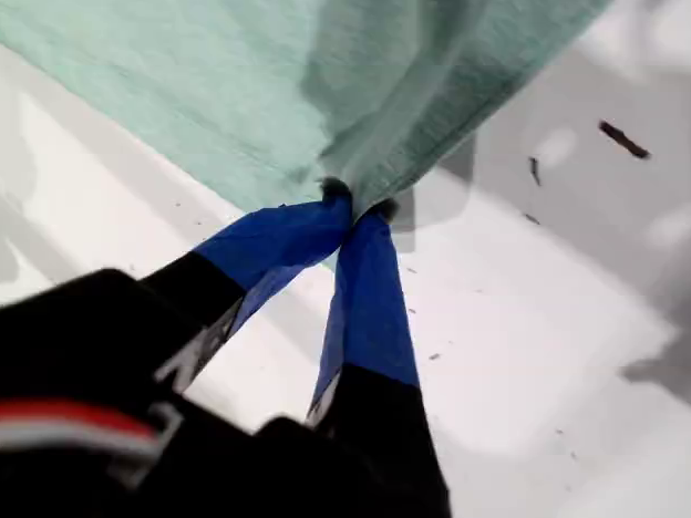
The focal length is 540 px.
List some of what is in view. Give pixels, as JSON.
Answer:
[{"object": "fabric", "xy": [272, 84]}]

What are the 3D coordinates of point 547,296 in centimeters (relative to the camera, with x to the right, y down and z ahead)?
(8.0, 1.5, 21.7)

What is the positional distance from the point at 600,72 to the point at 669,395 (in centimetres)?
12.9

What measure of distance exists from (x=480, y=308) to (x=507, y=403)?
5.6cm

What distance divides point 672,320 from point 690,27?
10.0 centimetres

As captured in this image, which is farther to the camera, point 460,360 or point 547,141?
point 460,360

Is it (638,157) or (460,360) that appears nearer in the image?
(638,157)

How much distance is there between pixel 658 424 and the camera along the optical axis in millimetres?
222

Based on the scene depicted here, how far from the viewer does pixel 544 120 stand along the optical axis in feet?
0.593

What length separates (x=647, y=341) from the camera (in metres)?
0.205

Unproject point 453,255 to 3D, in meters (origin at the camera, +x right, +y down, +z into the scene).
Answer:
(0.046, -0.002, 0.230)

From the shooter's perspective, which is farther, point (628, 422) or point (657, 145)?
point (628, 422)

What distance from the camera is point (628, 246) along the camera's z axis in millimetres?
189

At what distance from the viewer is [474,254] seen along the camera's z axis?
22.5cm

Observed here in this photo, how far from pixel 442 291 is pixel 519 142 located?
0.080 metres

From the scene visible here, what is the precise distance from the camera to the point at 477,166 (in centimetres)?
20.2

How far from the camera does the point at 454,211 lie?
21.8 cm

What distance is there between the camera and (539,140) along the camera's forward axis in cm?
18.5
